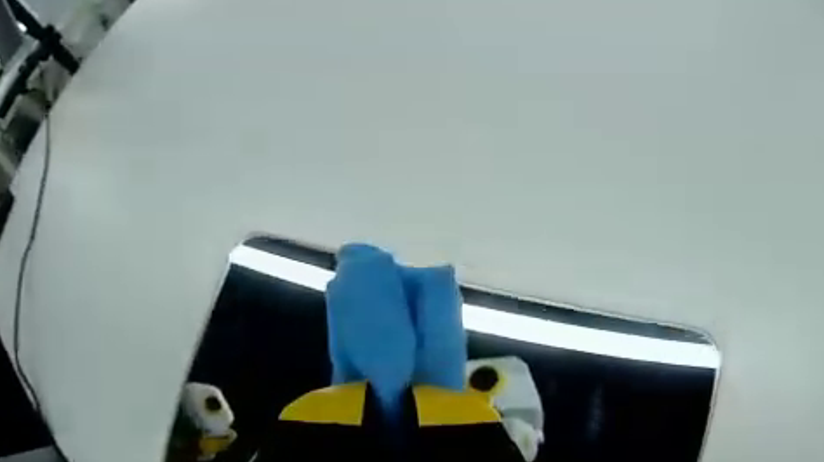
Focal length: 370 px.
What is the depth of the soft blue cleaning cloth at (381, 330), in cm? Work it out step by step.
True size ≈ 4.3 cm
Opposite edges: (329, 330), (463, 330)
Size in pixels = 463 - 329 = 134 px
Distance from the camera = focal length · true size / size in pixels = 370 · 4.3 / 134 = 11.9 cm
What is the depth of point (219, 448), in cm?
13.5
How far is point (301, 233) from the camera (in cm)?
17.5
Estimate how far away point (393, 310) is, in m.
0.109
